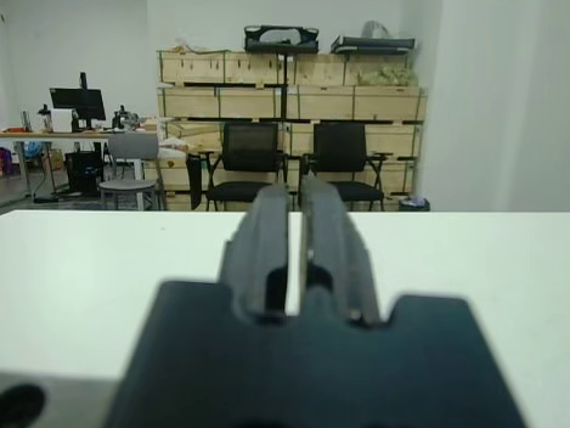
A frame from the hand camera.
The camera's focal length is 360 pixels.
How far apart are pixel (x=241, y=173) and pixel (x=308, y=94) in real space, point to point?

98.7cm.

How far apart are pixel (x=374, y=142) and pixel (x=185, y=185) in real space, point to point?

178.0cm.

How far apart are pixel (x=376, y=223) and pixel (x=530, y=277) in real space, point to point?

25.3cm.

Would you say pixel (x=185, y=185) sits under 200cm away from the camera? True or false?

False.

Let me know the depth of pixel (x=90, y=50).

425.5cm.

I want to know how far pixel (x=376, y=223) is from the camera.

62.2cm.

